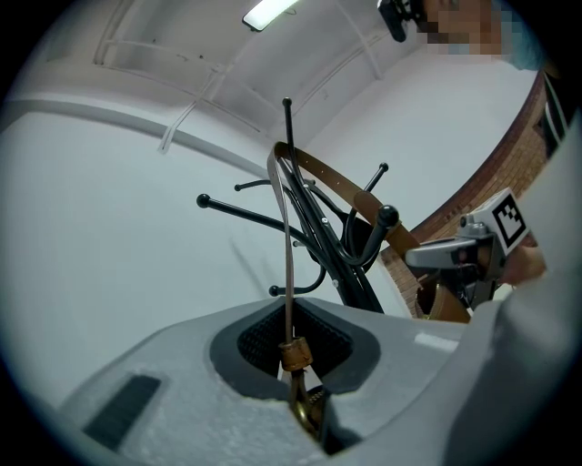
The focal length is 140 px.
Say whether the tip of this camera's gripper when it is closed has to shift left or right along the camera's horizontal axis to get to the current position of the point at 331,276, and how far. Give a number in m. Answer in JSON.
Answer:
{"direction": "right", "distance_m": 0.056}

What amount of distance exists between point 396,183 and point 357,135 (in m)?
0.750

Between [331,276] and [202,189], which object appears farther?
[202,189]

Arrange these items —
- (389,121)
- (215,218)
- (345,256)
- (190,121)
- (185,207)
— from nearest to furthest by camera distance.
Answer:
(345,256), (185,207), (215,218), (190,121), (389,121)

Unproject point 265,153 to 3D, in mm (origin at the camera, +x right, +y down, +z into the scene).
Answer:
(-222, -671, 1089)

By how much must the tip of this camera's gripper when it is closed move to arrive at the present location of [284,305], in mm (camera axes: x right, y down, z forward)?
(-13, 1, -17)

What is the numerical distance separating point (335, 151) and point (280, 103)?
88.2 centimetres

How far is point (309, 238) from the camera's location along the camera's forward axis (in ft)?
0.816

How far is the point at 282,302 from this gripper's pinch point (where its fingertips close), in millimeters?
22

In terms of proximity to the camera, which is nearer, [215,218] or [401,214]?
[215,218]

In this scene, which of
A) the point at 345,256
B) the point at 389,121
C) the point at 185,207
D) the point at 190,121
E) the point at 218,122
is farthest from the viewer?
the point at 389,121

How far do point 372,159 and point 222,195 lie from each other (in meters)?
1.391

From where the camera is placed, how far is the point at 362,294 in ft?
0.594

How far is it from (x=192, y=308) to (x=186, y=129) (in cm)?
82.6

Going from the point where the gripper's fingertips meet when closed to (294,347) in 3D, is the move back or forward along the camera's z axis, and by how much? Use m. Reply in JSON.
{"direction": "back", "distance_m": 0.030}

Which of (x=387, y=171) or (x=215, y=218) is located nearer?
(x=215, y=218)

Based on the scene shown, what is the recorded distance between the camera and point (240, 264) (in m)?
0.411

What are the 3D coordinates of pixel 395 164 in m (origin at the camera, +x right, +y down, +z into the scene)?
(0.966, -0.614, 1.017)

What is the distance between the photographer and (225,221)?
1.538 ft

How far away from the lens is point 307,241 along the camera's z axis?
22.1 centimetres

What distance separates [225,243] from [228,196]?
0.246 m

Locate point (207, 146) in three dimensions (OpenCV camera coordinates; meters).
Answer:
(-0.446, -0.455, 0.604)

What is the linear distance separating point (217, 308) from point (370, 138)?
1.805 m

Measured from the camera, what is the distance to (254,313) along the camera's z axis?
0.073m

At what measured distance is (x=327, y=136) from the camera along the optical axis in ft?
5.134

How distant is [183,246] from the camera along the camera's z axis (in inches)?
12.41

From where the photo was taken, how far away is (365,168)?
1211 millimetres
